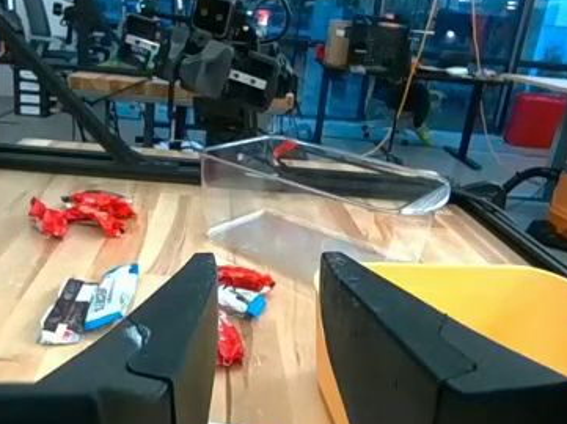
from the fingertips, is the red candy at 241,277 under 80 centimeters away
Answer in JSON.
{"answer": true}

